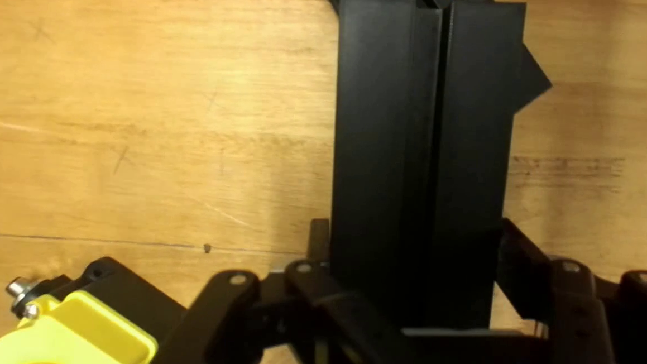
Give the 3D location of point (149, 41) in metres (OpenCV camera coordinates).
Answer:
(-0.103, -0.084, 0.247)

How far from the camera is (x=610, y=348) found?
0.082 meters

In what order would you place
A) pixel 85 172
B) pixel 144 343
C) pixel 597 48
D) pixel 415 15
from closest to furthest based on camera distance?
1. pixel 415 15
2. pixel 144 343
3. pixel 597 48
4. pixel 85 172

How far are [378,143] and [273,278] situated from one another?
61 mm

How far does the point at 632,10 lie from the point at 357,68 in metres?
0.196

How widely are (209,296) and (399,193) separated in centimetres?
7.7

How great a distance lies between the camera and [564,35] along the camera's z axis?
235 millimetres

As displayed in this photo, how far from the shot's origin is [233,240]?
25.6 centimetres

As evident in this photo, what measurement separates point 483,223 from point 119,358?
175 mm

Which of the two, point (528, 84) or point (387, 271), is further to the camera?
point (528, 84)

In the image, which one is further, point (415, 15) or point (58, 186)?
point (58, 186)

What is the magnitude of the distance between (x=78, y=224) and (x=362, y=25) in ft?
0.719

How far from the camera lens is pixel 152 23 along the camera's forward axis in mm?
246

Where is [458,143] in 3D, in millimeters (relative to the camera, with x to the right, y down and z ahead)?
(49, -14, 147)

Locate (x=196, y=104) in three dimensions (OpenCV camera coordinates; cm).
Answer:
(-7.6, -4.7, 24.9)

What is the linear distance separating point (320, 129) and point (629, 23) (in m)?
0.189

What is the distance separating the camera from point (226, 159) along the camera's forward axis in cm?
25.2

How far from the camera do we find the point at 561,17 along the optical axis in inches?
9.20

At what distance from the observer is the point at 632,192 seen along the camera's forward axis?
241 mm

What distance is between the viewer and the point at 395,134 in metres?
0.148

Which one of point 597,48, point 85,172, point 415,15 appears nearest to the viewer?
point 415,15

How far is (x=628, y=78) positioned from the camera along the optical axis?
23.5 centimetres

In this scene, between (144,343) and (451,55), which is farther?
(144,343)
